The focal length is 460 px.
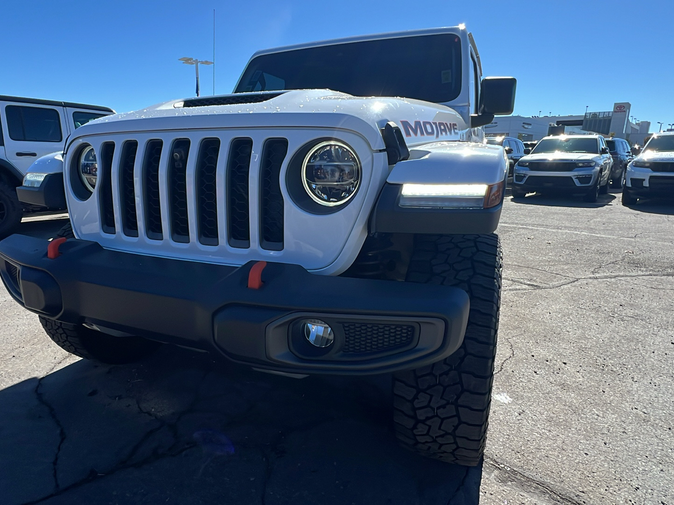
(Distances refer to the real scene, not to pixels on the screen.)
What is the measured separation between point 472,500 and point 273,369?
88 cm

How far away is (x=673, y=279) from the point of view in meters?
4.58

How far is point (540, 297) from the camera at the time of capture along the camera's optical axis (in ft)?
13.0

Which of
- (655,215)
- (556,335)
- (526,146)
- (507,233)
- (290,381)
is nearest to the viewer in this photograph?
(290,381)

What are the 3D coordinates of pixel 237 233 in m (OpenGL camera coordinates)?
(-0.38, 0.07, -1.70)

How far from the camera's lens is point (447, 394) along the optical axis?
1605mm

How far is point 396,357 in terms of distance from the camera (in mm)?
1418

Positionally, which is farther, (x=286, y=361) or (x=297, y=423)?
(x=297, y=423)

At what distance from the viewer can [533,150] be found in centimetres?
1234

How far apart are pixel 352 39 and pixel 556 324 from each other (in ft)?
8.16

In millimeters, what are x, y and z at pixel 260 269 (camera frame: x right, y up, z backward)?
(-244, -54, -1440)

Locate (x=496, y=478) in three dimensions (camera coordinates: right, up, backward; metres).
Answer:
(0.60, -0.86, -1.81)

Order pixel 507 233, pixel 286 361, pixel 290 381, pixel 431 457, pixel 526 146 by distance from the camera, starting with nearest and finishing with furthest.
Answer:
pixel 286 361 → pixel 431 457 → pixel 290 381 → pixel 507 233 → pixel 526 146

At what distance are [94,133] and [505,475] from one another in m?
2.14

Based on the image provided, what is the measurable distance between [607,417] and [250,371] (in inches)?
69.3

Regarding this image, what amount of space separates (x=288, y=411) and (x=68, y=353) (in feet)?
4.88

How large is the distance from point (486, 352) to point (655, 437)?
1113 mm

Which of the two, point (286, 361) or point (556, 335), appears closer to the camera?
point (286, 361)

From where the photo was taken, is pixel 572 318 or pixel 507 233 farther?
pixel 507 233

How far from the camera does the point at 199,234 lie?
170 centimetres

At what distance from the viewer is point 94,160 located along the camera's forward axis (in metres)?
1.96

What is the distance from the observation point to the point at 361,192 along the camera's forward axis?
1.53 metres

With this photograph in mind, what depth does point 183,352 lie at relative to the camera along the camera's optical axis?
276 centimetres
